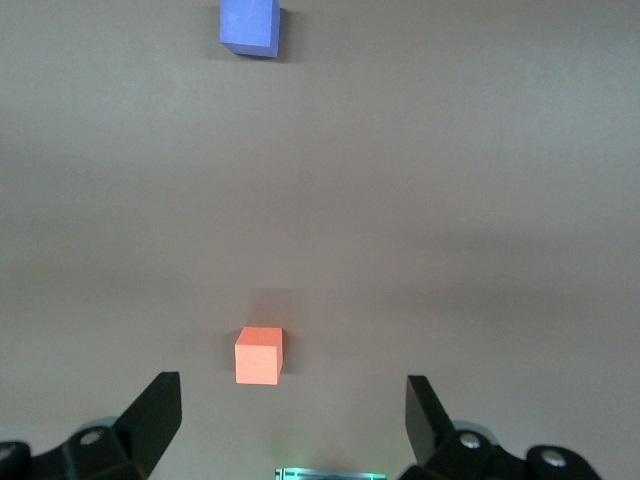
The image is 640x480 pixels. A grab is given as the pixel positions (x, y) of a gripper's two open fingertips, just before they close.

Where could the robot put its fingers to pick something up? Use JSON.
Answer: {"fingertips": [[233, 353], [287, 355]]}

